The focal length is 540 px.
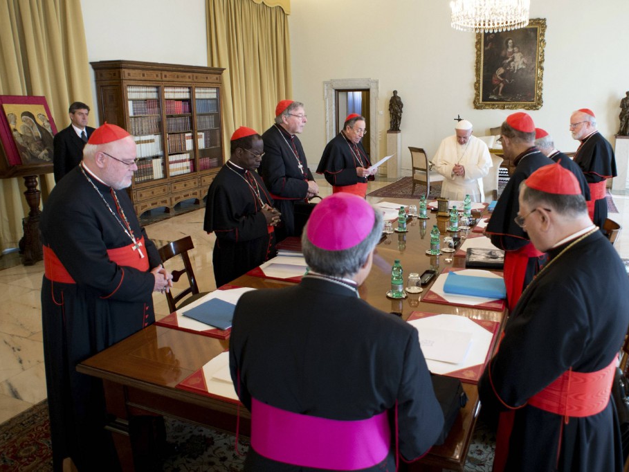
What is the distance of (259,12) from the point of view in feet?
36.4

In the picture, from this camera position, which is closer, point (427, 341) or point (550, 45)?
point (427, 341)

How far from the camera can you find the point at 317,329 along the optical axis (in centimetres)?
125

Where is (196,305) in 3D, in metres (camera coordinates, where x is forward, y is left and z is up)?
(2.58, 0.56, -0.33)

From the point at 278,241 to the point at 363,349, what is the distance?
317 centimetres

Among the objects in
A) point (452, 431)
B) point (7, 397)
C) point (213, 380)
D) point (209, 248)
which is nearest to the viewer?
point (452, 431)

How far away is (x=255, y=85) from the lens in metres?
11.1

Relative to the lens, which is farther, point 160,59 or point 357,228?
point 160,59

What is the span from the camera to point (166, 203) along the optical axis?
857 cm

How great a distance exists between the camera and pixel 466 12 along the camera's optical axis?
734cm

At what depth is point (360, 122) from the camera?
516cm

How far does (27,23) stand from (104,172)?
531cm

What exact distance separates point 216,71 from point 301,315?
28.7 ft

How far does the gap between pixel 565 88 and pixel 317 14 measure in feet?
18.0

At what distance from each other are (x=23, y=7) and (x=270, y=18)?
5917 mm

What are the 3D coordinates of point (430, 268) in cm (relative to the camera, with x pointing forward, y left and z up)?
(303, -65, -19)

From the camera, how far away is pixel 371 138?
12.3 meters

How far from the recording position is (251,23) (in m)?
10.9

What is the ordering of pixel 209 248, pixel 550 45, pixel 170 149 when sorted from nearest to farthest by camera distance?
1. pixel 209 248
2. pixel 170 149
3. pixel 550 45

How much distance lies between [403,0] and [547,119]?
12.6ft

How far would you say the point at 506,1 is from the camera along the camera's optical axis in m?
7.07

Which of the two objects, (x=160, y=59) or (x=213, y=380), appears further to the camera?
(x=160, y=59)

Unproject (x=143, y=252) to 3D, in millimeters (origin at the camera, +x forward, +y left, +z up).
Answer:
(2591, 809, -77)
